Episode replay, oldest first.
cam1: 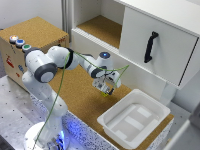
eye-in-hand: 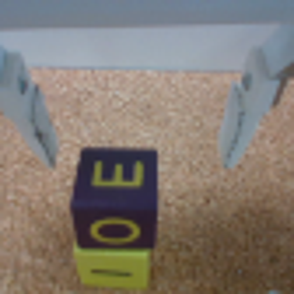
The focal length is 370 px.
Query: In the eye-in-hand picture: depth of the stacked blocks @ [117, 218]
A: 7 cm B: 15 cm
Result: B
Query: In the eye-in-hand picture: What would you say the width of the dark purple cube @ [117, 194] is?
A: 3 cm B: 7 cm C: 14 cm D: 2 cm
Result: A
